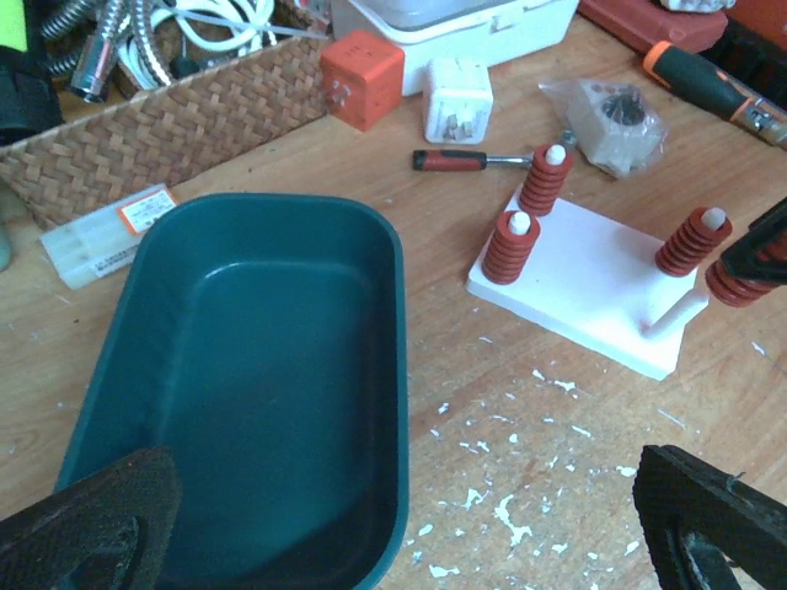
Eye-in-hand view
> Measured only along the gripper's pointing direction, how far away from the fingertips is the wicker basket at (185, 128)?
32 centimeters
> Which way, and how far, should the hand shift sideways to be centered on the wicker basket at (185, 128)?
left 17 centimeters
> so is the small white block at (592, 285) left of the tool tip or what
Yes or no?
no
> Estimate how much forward motion is left before the fingertips draw level with the small white block at (592, 285).
27 centimeters
